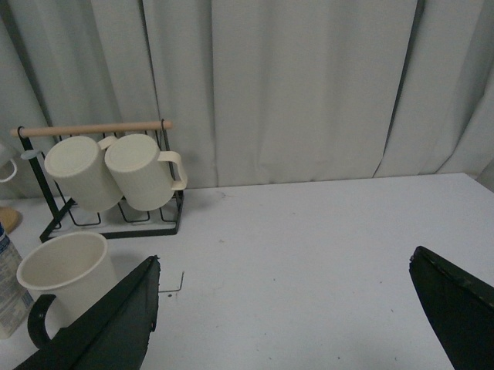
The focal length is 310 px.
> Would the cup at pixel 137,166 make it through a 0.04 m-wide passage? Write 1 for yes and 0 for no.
0
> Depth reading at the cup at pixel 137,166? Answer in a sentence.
It's 0.419 m away.
